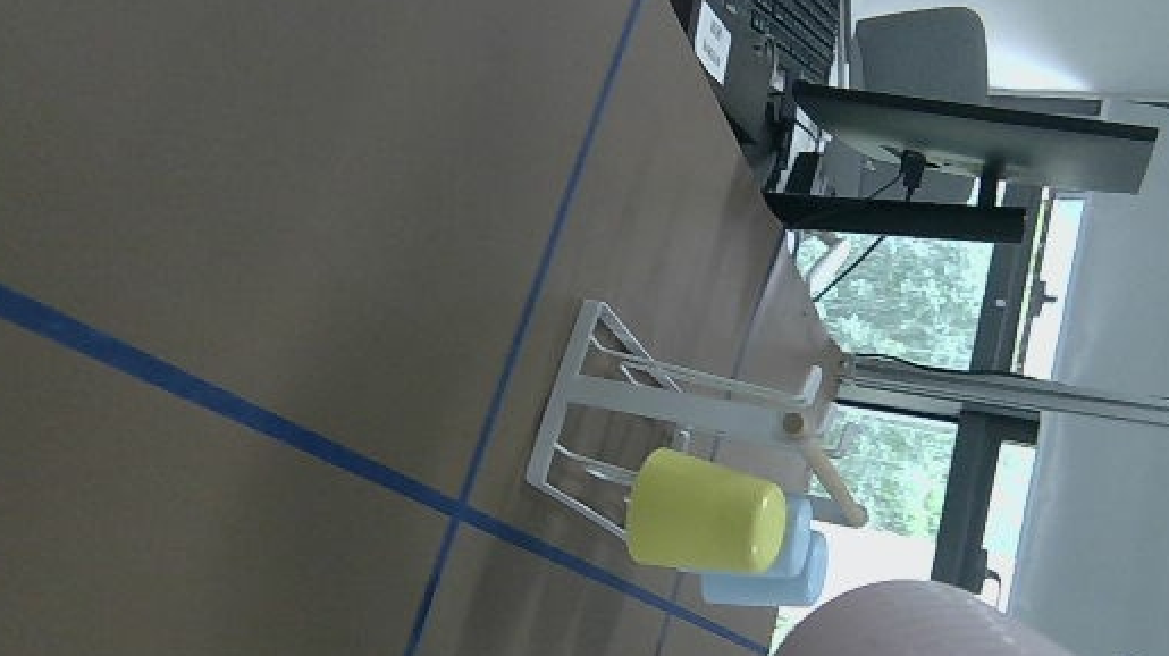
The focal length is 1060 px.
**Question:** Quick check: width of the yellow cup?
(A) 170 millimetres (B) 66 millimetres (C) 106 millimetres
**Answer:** (B) 66 millimetres

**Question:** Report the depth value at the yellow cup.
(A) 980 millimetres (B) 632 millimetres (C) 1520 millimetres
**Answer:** (B) 632 millimetres

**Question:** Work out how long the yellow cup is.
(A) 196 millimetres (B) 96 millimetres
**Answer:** (B) 96 millimetres

